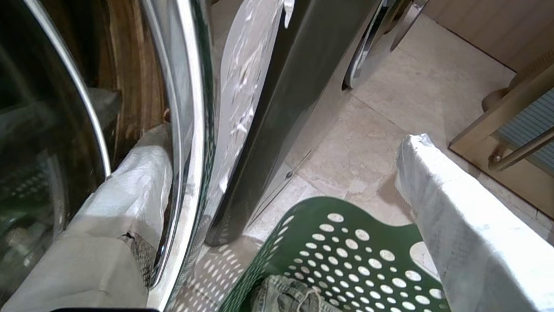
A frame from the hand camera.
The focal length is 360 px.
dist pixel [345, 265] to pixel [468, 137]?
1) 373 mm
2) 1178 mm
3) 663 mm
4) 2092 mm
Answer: 3
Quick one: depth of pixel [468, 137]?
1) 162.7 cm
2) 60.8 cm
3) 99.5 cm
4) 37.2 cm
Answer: 3
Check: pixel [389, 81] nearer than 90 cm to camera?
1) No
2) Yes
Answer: 1
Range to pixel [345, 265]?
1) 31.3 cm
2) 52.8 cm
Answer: 2
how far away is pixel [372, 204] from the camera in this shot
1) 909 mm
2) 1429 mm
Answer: 1
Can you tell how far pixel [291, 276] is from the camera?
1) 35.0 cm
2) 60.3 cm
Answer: 2
